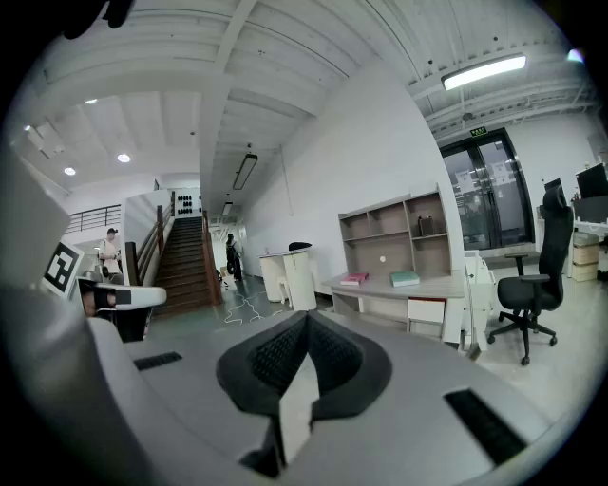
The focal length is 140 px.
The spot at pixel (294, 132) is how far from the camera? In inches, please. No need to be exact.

76 in

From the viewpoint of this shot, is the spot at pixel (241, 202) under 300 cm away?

no

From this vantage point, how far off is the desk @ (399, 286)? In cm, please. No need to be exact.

78 cm

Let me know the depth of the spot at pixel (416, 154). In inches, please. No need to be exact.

33 in

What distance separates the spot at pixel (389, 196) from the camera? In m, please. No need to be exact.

1.08 m

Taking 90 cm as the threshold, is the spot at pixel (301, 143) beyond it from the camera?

yes

